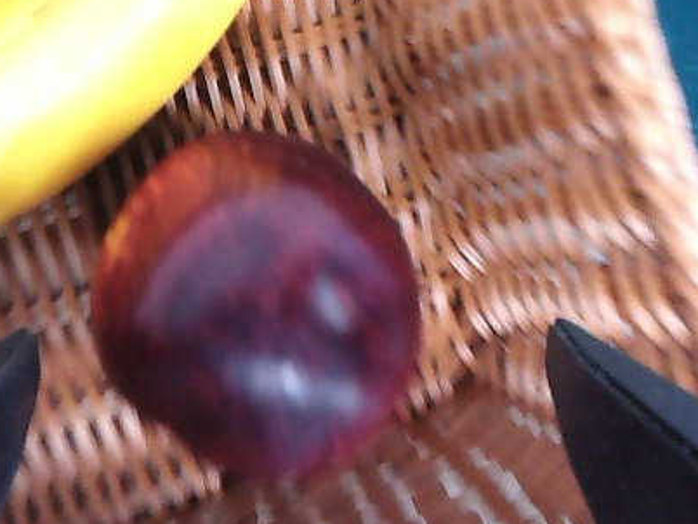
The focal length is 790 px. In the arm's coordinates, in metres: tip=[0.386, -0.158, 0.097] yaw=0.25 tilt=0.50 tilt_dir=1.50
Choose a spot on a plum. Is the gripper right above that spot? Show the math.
Plum: at (257, 304)
Spot straight below the gripper: (302, 346)
Gap right in the picture ≈ -0.007 m
Gap up in the picture ≈ 0.007 m
Picture right, in the arm's axes = (cos(yaw), sin(yaw)) = (cos(0.25), sin(0.25)) = (0.969, 0.247)
Picture up, in the arm's axes = (-sin(yaw), cos(yaw)) = (-0.247, 0.969)
Move = gap right · picture right + gap up · picture up = -0.007 · (0.969, 0.247) + 0.007 · (-0.247, 0.969) = (-0.009, 0.005) m
Target = tip + move = (0.386, -0.158) + (-0.009, 0.005) = (0.377, -0.153) m
Length of the move = √((-0.009)² + 0.005²) = 0.010 m
Lined up (within 0.02 m)? 0.010 < 0.02, so yes
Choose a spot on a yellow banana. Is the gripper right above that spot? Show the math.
Yellow banana: at (58, 35)
Spot straight below the gripper: (302, 346)
Gap right in the picture ≈ -0.039 m
Gap up in the picture ≈ 0.052 m
Picture right, in the arm's axes = (cos(yaw), sin(yaw)) = (cos(0.25), sin(0.25)) = (0.969, 0.247)
Picture up, in the arm's axes = (-sin(yaw), cos(yaw)) = (-0.247, 0.969)
Move = gap right · picture right + gap up · picture up = -0.039 · (0.969, 0.247) + 0.052 · (-0.247, 0.969) = (-0.051, 0.041) m
Target = tip + move = (0.386, -0.158) + (-0.051, 0.041) = (0.335, -0.117) m
Length of the move = √((-0.051)² + 0.041²) = 0.065 m
Lined up (within 0.02 m)? 0.065 ≥ 0.02, so no
